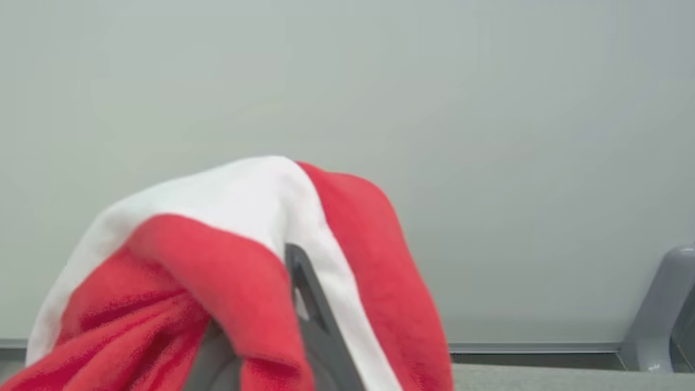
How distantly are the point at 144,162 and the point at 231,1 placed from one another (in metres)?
0.217

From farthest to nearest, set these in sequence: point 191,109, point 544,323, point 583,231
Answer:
1. point 544,323
2. point 583,231
3. point 191,109

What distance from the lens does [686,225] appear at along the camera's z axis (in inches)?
23.16

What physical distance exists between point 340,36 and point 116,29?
0.766ft

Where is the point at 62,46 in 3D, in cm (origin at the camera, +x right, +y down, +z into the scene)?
(-30.8, -16.4, 49.4)

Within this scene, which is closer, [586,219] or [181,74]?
[181,74]

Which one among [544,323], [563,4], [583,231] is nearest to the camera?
[563,4]

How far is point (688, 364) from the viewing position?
65.4cm

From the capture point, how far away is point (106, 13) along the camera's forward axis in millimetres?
480

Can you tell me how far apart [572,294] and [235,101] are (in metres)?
0.492

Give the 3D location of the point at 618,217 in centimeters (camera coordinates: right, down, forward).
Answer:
(31.1, 2.7, 58.3)

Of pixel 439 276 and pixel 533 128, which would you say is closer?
pixel 533 128

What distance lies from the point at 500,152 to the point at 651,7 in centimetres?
17.7

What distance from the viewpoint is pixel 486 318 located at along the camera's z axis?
0.669 metres

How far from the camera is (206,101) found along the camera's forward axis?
0.524 metres

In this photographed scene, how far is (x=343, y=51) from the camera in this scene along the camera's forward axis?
0.498 metres

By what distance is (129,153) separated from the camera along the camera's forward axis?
0.555 meters

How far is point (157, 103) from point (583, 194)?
1.613 ft

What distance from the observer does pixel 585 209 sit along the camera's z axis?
0.579m

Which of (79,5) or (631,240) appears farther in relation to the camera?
(631,240)

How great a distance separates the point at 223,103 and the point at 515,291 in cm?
44.2

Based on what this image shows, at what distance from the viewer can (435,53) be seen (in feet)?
1.632

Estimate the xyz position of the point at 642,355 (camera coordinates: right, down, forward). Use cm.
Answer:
(39.0, 21.3, 64.3)
